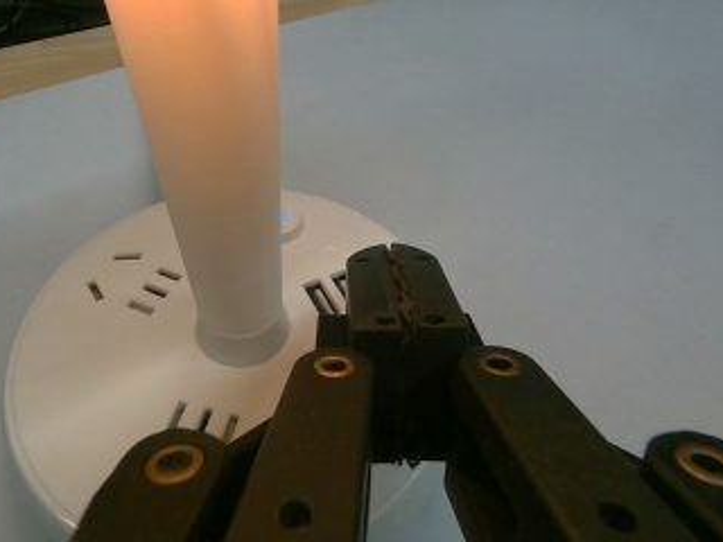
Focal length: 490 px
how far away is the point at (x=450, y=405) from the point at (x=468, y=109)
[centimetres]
22.3 cm.
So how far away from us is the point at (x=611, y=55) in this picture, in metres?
0.329 m.
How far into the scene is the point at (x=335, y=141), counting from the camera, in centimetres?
23.6 cm.
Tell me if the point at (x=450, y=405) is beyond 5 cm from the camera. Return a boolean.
True
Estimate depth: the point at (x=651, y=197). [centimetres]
23.4 cm.
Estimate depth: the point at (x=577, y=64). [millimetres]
316 mm.
